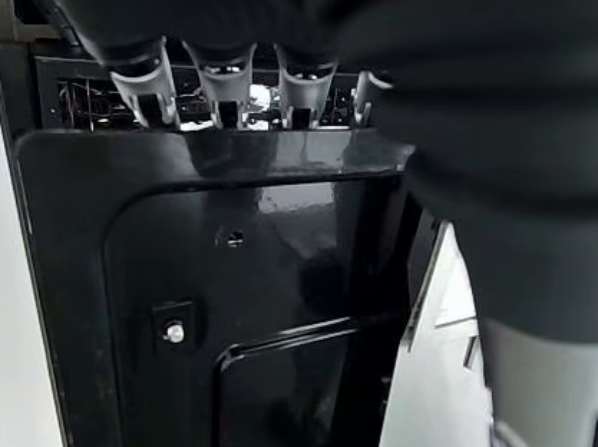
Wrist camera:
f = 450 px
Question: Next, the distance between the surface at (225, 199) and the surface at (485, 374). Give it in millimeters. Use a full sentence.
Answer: The estimated distance from the surface at (485, 374) to the surface at (225, 199) is 101 millimetres.

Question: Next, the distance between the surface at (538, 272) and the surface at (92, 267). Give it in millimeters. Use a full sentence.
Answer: The estimated distance from the surface at (92, 267) to the surface at (538, 272) is 122 millimetres.

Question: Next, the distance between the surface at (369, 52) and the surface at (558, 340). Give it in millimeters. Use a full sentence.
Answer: The estimated distance from the surface at (558, 340) to the surface at (369, 52) is 49 millimetres.

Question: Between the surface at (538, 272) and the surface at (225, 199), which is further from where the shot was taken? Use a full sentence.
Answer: Comparing how far the surface at (225, 199) and the surface at (538, 272) are from the camera, the farther is the surface at (225, 199).

